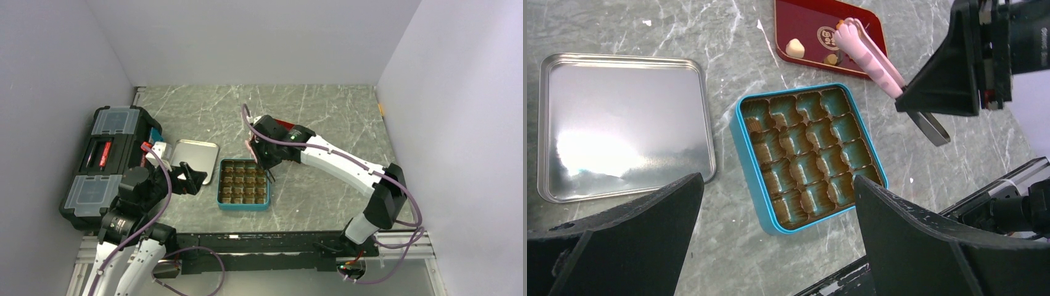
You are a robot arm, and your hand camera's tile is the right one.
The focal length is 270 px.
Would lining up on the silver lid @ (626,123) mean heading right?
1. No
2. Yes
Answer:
1
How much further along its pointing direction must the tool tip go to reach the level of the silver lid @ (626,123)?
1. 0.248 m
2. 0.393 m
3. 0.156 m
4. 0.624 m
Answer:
3
